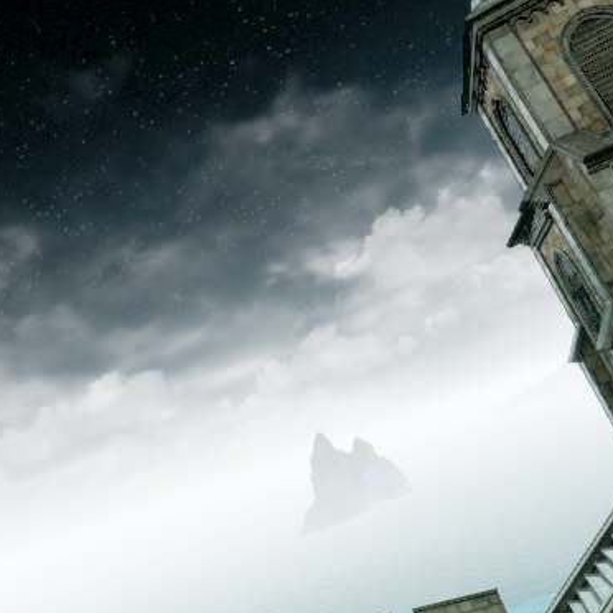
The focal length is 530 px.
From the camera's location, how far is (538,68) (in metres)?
17.9

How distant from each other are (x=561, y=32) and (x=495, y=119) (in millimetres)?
3826

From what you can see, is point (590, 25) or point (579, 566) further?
point (590, 25)

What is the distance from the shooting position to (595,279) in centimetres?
1675

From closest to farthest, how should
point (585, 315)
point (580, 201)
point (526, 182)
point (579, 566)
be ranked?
point (579, 566), point (580, 201), point (585, 315), point (526, 182)

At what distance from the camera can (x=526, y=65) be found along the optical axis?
1804cm

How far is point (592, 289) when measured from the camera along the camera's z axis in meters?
17.5

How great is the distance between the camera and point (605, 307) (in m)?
17.0

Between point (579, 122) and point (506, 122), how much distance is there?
371 cm

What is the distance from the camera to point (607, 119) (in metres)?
17.1

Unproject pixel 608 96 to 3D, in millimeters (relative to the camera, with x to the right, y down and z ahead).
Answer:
(8671, -6215, 17367)

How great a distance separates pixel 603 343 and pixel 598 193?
13.6 feet

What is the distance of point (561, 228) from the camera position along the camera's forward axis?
57.7 feet

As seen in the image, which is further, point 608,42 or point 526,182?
point 526,182

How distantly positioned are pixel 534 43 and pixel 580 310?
8.80 metres

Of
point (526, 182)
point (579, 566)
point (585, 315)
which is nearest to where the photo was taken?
point (579, 566)

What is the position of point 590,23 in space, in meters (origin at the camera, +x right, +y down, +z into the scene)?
(8.40, -8.64, 17.89)

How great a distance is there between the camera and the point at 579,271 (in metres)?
17.8

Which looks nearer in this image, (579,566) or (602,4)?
(579,566)

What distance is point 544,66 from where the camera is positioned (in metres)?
17.9

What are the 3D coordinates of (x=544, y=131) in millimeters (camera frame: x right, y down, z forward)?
(6971, -5330, 17505)

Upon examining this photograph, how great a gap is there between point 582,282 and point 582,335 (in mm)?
3004

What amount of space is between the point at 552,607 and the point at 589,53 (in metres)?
15.7
